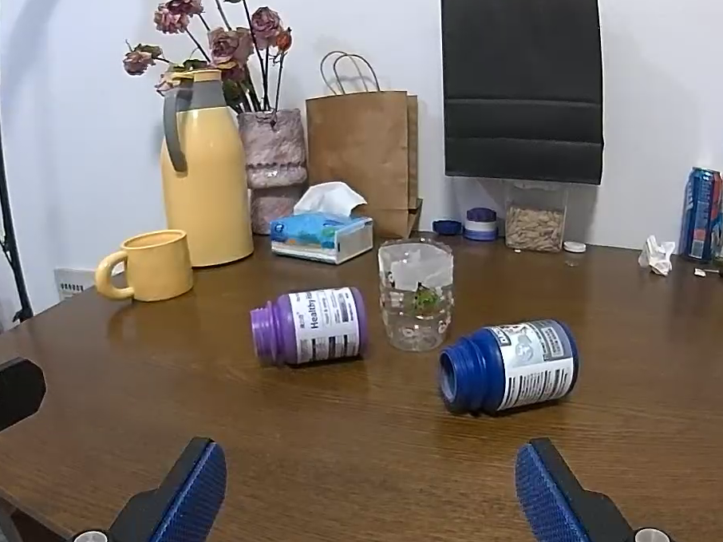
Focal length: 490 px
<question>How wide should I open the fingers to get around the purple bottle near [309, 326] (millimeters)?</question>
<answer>About 65 mm.</answer>
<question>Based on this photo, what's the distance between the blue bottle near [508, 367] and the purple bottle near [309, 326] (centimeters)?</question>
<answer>About 17.0 cm.</answer>
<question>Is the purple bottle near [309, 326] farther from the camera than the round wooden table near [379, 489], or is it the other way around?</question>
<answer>The purple bottle.</answer>
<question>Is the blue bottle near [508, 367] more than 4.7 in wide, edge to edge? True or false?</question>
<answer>False.</answer>
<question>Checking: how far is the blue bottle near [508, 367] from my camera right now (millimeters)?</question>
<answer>About 332 mm.</answer>
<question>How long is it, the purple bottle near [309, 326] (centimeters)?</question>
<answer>About 9.9 cm.</answer>
